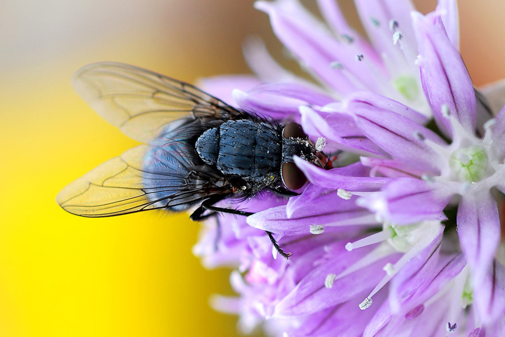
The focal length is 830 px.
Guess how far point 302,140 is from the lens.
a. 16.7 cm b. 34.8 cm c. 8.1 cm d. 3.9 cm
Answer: d
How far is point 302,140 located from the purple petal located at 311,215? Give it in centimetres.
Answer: 0.4 cm
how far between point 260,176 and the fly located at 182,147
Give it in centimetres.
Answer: 0.5 cm
